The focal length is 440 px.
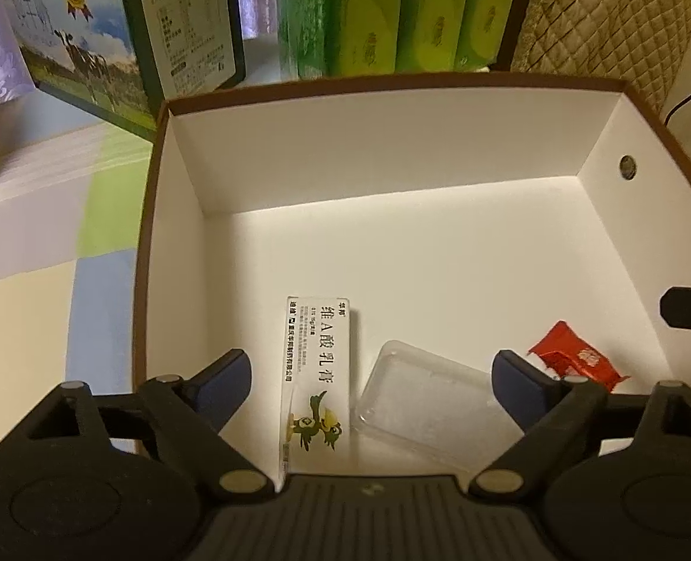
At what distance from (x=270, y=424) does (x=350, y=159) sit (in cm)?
18.9

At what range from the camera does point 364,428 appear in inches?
10.35

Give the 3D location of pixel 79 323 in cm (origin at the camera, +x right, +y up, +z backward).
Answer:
(-20.2, -3.5, -28.9)

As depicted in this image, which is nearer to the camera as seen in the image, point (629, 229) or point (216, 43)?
point (629, 229)

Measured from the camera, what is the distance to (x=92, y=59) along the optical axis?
0.32m

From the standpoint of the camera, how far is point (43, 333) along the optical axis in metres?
0.28

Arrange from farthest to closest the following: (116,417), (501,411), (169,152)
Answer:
1. (501,411)
2. (169,152)
3. (116,417)

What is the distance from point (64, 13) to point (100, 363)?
30.4 cm

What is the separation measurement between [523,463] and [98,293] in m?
0.32

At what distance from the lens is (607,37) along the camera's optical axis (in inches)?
19.58

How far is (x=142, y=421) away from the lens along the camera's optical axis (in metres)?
0.09

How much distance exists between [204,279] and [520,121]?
0.26m

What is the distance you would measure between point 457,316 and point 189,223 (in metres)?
0.20

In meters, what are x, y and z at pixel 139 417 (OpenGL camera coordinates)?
(-0.047, -0.031, -0.089)

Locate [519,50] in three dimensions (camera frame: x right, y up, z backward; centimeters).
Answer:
(22.8, 30.3, -49.3)

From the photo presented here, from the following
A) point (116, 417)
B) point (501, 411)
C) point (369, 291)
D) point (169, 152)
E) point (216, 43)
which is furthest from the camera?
point (216, 43)

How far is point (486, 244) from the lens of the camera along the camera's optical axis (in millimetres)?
332

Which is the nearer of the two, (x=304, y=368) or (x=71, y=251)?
(x=304, y=368)

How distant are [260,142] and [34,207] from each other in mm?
249

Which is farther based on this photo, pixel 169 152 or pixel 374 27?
pixel 374 27

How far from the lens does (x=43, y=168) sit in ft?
1.19

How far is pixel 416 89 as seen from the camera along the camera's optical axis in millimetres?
260

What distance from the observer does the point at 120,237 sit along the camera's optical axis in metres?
0.33
